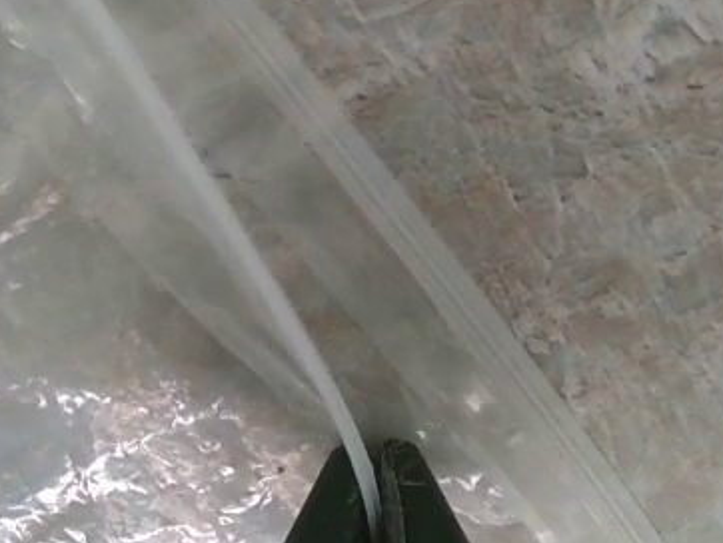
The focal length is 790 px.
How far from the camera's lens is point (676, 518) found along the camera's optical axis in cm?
10.1

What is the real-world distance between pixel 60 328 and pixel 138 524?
29 millimetres

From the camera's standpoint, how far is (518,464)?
0.098m

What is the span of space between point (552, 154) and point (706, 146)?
0.053 ft

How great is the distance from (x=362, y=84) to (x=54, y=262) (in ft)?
0.129

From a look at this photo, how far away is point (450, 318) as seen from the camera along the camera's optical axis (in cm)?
8.9

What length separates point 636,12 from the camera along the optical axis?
0.076 meters

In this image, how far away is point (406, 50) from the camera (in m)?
0.077

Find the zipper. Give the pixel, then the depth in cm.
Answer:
(390, 232), 8.5 cm

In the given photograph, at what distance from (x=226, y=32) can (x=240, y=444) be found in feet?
0.161

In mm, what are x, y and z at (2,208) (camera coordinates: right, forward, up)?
(-39, 84, 7)

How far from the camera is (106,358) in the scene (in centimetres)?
9.2

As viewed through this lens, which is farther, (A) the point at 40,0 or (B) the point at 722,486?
(B) the point at 722,486

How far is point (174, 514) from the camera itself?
10.1 centimetres

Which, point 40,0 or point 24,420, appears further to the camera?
point 24,420

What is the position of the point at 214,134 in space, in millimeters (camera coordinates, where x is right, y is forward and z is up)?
(-15, 81, 14)

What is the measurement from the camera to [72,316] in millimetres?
89
